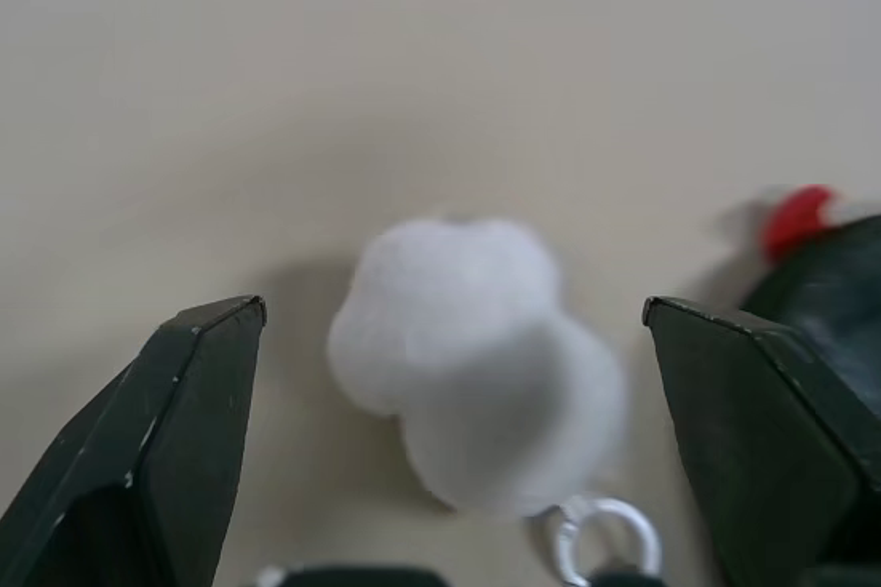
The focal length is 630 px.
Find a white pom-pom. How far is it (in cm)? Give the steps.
Position in the image: (480, 359)
Edges: (375, 240), (585, 480)
Apparent size = √((585 - 375)² + (480 - 240)²) = 319 px
Physical size ≈ 6.1 cm
Depth = focal length × physical size / apparent size = 630 × 6.1 / 319 = 12.0 cm
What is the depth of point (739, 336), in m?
0.079
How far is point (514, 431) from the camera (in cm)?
11.6
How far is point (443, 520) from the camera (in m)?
0.126
